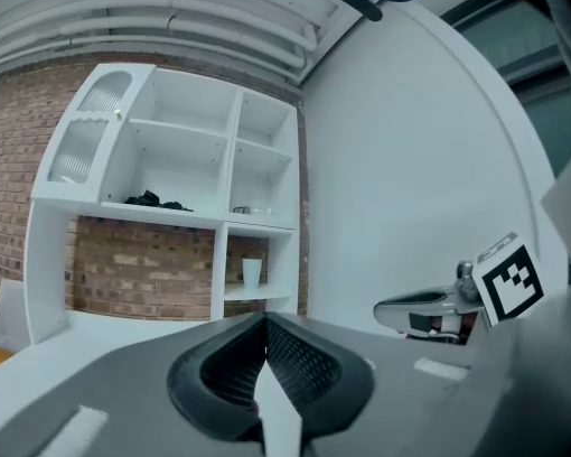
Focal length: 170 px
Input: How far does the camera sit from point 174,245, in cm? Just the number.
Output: 69.1
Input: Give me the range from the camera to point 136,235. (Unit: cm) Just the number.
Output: 60.2
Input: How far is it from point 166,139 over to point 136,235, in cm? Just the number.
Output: 45.3
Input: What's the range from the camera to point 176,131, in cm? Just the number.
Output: 50.0
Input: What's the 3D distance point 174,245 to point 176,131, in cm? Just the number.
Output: 50.1
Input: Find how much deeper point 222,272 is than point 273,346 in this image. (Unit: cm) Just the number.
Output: 41.1
